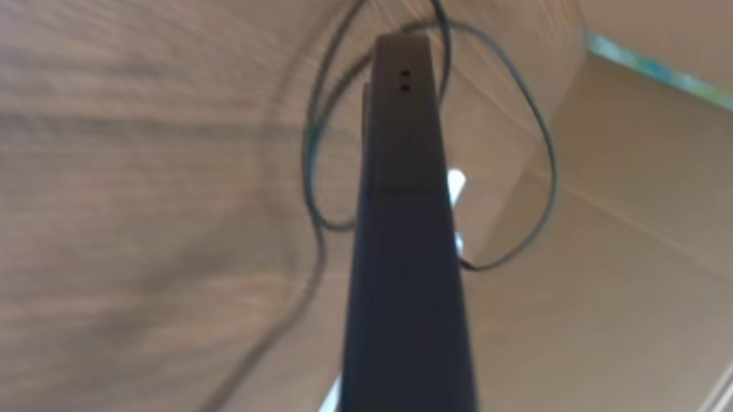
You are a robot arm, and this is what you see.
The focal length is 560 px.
<question>What's the depth to point column 590, row 72? I need it in mm.</question>
<answer>888</answer>
<question>Point column 701, row 14 vs point column 57, row 344, which is nearer the lens?</question>
<answer>point column 57, row 344</answer>
<question>Distance of point column 106, row 272 from the lens? I need it in mm.</question>
<answer>292</answer>
<question>What's the camera's distance to point column 207, row 130? I need it in mm.</question>
<answer>300</answer>
<question>point column 701, row 156 or point column 74, row 123 nearer to camera</question>
<answer>point column 74, row 123</answer>
<question>Compute the norm of the vector from point column 106, row 272 to point column 701, row 156. I need it in mm.</question>
<answer>826</answer>
<question>Could you work out the distance between point column 74, row 123 and point column 590, row 72? I need it in mm.</question>
<answer>830</answer>
